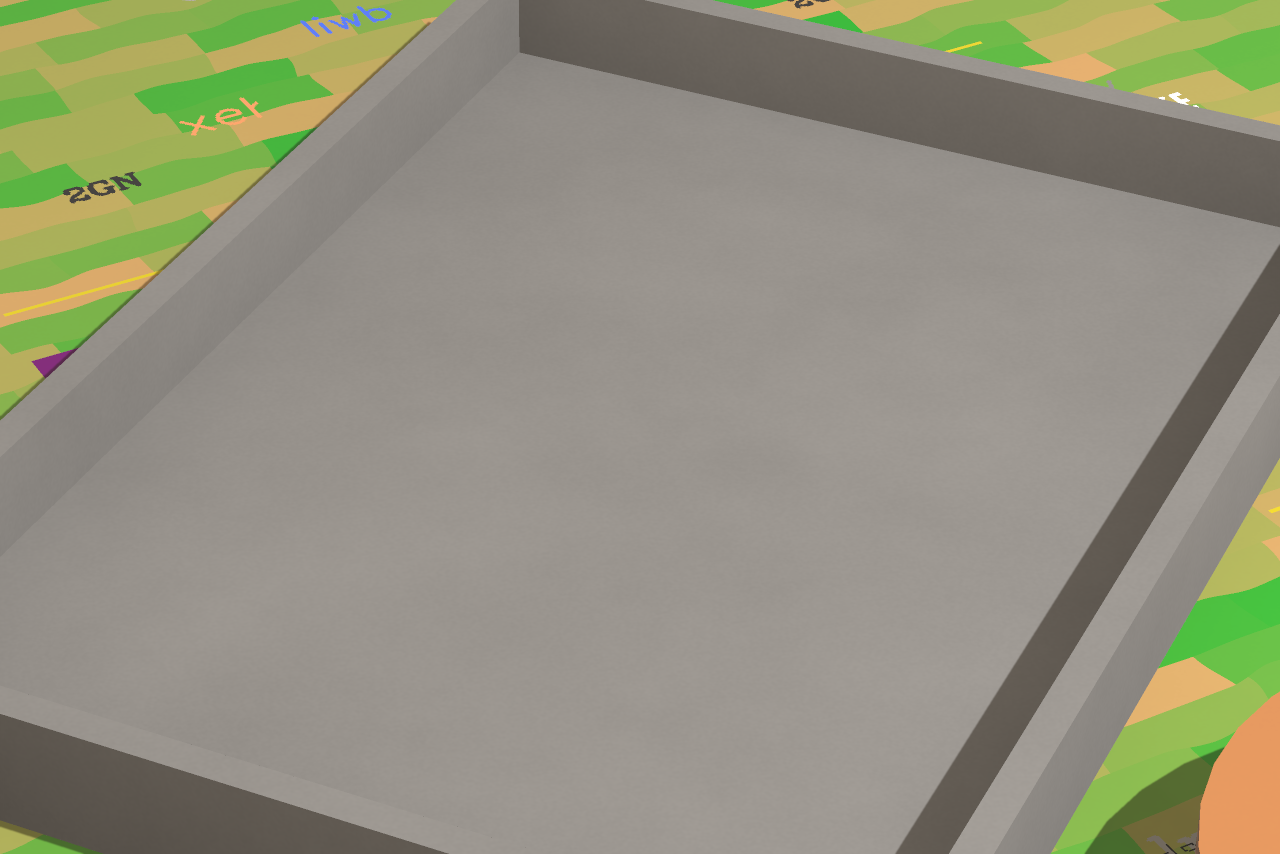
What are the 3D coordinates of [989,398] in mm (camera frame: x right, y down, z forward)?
(61, -5, 671)

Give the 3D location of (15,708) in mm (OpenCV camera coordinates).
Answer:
(-92, 41, 568)

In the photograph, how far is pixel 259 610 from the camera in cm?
61.8

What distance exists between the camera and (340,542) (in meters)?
0.63

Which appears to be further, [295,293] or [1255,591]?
[295,293]

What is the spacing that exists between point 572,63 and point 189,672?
206mm

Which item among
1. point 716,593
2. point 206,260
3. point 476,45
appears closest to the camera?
point 716,593

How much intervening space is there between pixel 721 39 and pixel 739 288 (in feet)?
0.23

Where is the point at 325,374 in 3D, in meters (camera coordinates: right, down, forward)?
(-0.055, -0.009, 0.675)

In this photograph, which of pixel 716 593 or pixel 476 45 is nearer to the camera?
pixel 716 593

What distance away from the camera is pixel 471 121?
75.0 cm

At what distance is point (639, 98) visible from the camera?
758 millimetres

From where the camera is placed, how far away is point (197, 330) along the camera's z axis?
0.67 m

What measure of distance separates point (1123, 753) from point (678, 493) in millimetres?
94

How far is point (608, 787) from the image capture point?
0.58 m

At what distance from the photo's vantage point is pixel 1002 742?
0.59 metres

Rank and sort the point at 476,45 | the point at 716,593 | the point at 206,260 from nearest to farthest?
the point at 716,593, the point at 206,260, the point at 476,45

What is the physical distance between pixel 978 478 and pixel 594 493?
65mm

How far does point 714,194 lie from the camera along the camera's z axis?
2.387 feet

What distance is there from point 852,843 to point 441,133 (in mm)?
222

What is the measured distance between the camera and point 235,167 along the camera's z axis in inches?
29.17

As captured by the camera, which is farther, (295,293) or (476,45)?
(476,45)

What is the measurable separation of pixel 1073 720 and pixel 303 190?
201 mm
